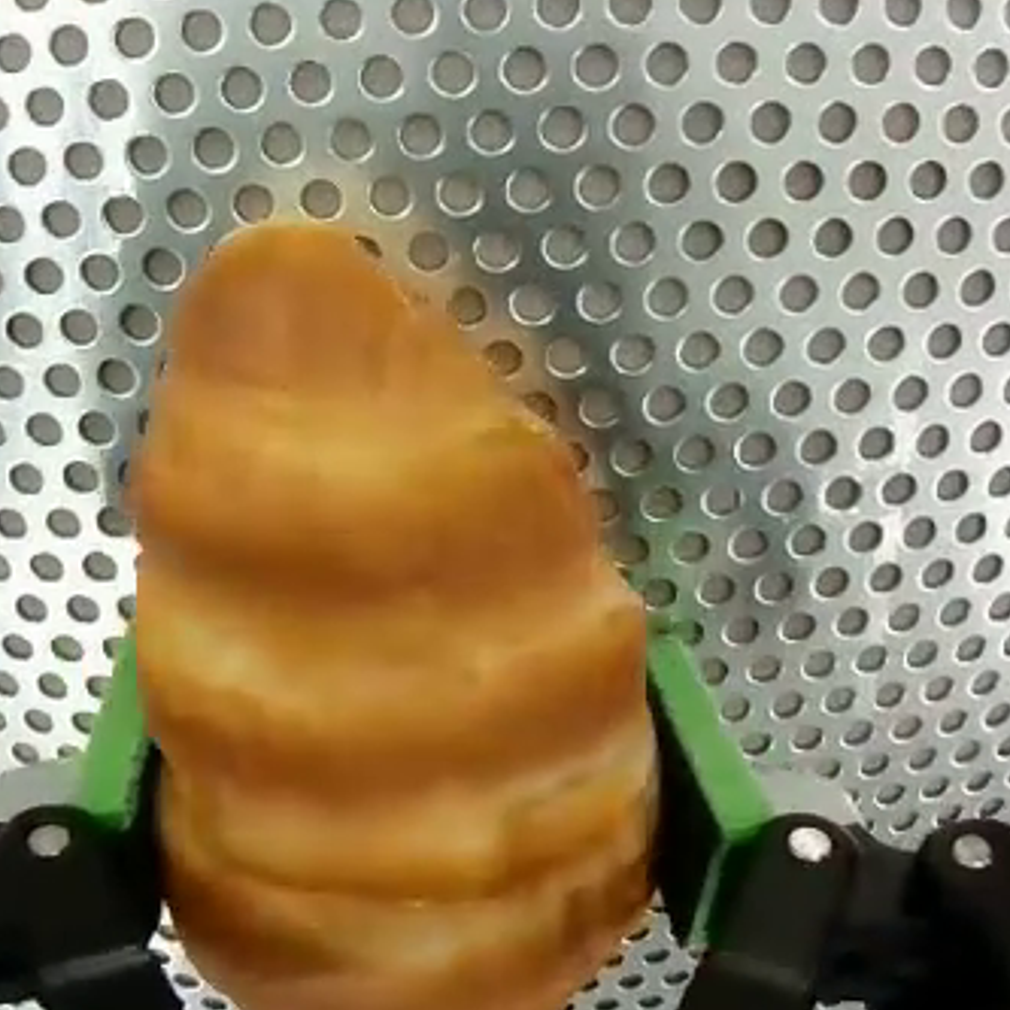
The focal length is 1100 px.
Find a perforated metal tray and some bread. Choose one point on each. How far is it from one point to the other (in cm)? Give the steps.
Perforated metal tray: pixel (832, 28), depth ≈ 11.6 cm
Bread: pixel (392, 635), depth ≈ 10.4 cm
Offset across the image ≈ 8.2 cm
Depth offset = 11.6 - 10.4 = 1.2 cm
Straight-line distance = sqrt(offset across the image^2 + depth offset^2) = sqrt(8.2^2 + 1.2^2) = 8.3 cm
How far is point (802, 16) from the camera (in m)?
0.12
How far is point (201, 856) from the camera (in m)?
0.11
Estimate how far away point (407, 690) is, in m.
0.10
